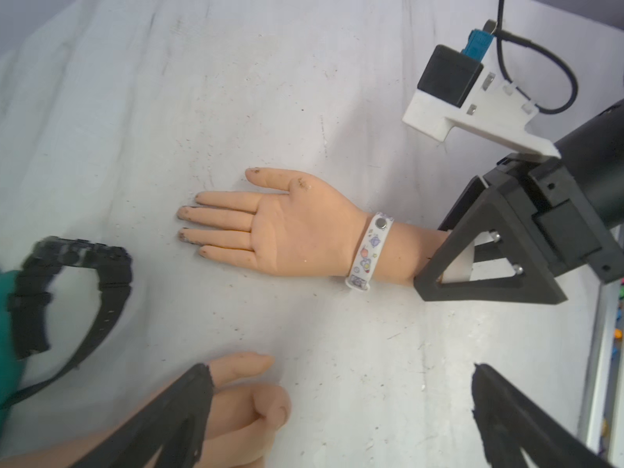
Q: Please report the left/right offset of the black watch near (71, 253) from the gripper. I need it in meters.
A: left by 0.202 m
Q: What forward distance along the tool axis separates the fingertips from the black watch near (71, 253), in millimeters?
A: 104 mm
